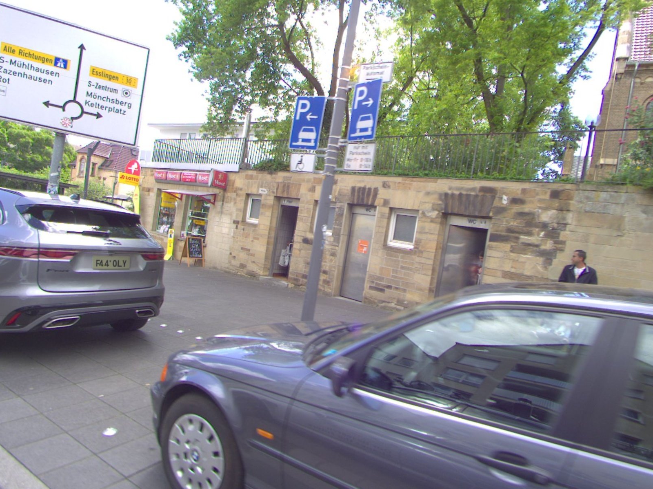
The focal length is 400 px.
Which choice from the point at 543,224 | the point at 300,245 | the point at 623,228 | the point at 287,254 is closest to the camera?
the point at 623,228

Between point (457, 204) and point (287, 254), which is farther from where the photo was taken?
point (287, 254)

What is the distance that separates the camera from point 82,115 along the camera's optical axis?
8.06m

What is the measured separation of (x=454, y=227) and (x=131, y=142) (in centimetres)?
692

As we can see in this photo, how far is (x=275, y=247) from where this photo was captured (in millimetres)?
12192

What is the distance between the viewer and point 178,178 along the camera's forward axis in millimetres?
15179

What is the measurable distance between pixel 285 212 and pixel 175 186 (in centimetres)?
544

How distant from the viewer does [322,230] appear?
36.0 feet

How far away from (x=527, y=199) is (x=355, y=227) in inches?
167

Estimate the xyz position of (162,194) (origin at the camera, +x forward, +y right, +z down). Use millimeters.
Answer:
(16505, -6570, -1930)

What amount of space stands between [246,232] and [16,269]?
9046mm

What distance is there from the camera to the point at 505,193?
7.80m

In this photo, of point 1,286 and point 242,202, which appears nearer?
point 1,286

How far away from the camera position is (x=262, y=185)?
12454mm

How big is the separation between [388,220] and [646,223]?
4903 mm

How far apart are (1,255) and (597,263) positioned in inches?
321

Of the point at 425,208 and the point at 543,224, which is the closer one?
the point at 543,224

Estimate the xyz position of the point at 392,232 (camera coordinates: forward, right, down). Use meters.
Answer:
(9.60, 1.57, -0.28)

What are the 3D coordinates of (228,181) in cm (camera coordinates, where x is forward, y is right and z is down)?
(1350, -321, -199)

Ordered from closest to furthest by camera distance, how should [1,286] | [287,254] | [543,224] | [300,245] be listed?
[1,286] < [543,224] < [300,245] < [287,254]

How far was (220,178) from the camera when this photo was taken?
13302mm

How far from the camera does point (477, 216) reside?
8299mm

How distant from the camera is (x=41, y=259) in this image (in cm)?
384
